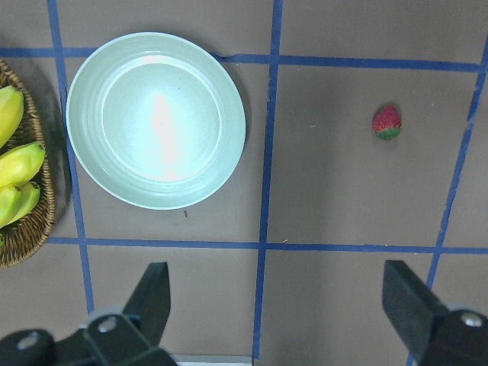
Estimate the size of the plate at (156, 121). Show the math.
Physical size ≈ 19.4 cm
Opposite edges: (74, 80), (237, 161)
Size in the image = sqrt((237 - 74)^2 + (161 - 80)^2) = 182 px
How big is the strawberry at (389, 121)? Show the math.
Physical size ≈ 3.2 cm
Opposite edges: (374, 132), (399, 115)
Size in the image = sqrt((399 - 374)^2 + (132 - 115)^2) = 30 px
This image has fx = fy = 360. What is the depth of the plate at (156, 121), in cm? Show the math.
Depth = focal length * physical size / size in the image = 360 * 19.4 / 182 = 38.4 cm
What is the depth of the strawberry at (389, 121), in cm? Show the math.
Depth = focal length * physical size / size in the image = 360 * 3.2 / 30 = 38.4 cm
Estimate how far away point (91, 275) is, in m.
0.490
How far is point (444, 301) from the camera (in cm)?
51.4
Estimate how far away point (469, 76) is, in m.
0.406
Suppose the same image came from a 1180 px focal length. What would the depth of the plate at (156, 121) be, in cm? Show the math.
Depth = focal length * physical size / size in the image = 1180 * 19.4 / 182 = 125.8 cm
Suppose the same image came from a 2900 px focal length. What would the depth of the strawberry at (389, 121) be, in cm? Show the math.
Depth = focal length * physical size / size in the image = 2900 * 3.2 / 30 = 309.3 cm
